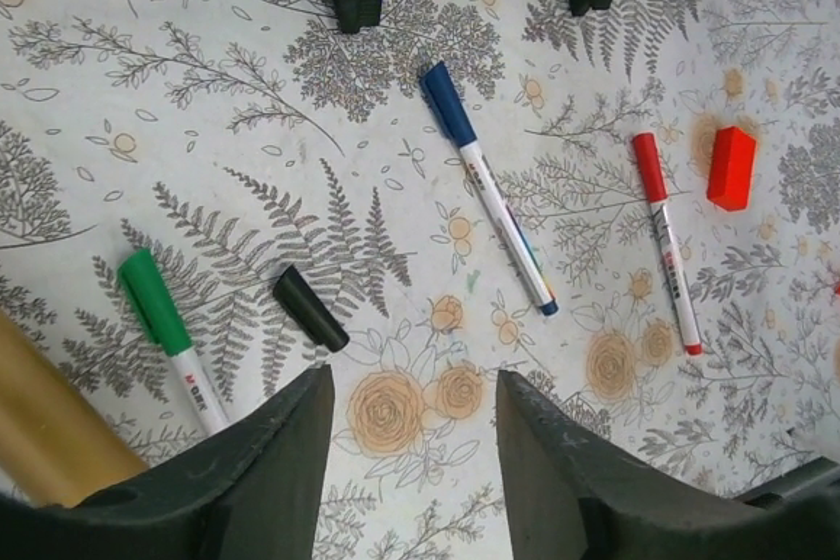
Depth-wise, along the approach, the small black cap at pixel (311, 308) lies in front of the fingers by 3.5 inches.
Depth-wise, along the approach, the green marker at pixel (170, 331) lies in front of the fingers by 2.5 inches.
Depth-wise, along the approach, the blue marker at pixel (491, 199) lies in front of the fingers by 6.5 inches.
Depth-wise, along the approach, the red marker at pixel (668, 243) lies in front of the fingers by 7.6 inches.
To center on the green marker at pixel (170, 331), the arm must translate left.
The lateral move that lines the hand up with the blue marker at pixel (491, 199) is 1.5 inches right.
